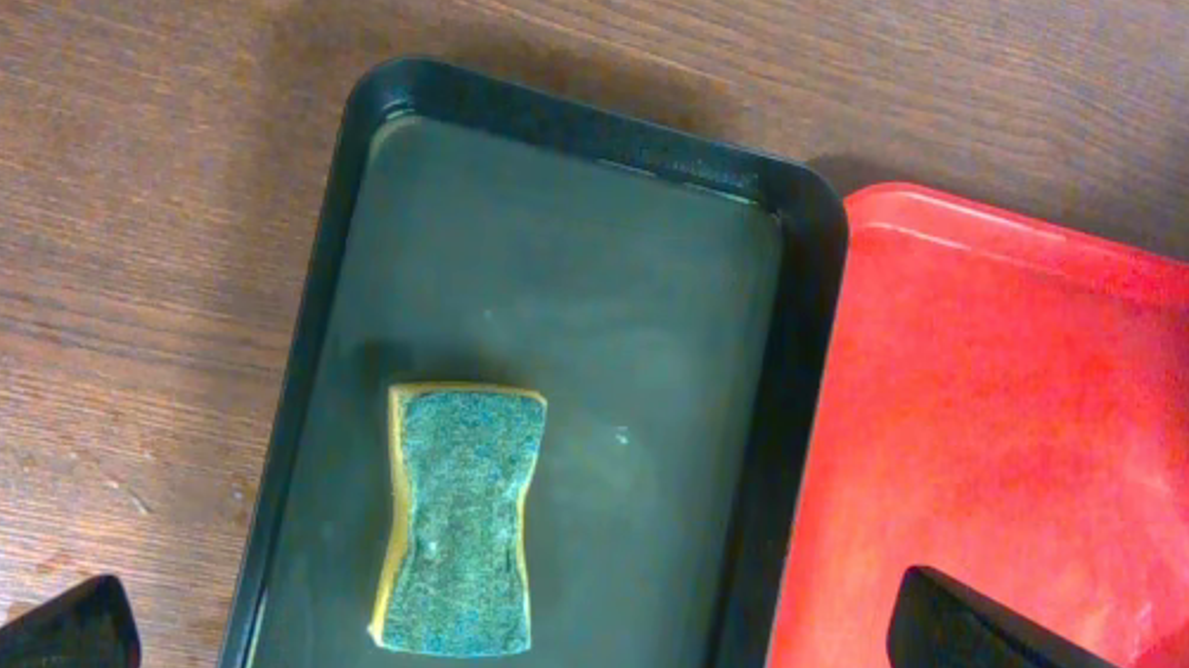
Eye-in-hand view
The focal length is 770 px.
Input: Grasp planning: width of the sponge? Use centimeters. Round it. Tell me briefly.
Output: 5 cm or so.
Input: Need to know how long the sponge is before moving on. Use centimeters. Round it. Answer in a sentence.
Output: I'd say 9 cm.
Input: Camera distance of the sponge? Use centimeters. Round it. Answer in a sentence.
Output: The depth is 27 cm.
